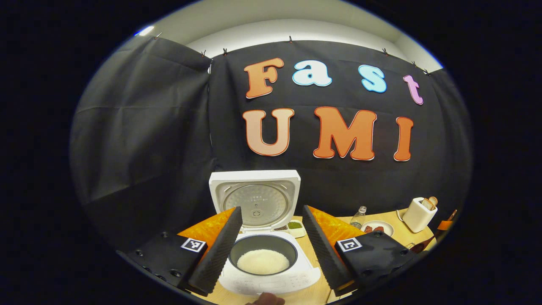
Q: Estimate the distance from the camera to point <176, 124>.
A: Approximately 63.2 cm.
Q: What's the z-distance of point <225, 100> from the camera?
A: Approximately 88.9 cm.
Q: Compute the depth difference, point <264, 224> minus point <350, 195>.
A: Approximately -25.4 cm.
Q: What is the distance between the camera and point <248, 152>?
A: Approximately 88.2 cm.
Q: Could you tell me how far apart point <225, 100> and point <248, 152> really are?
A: Approximately 47.7 cm.
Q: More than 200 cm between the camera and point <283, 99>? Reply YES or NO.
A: NO.
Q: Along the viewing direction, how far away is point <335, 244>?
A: Approximately 6.5 cm.
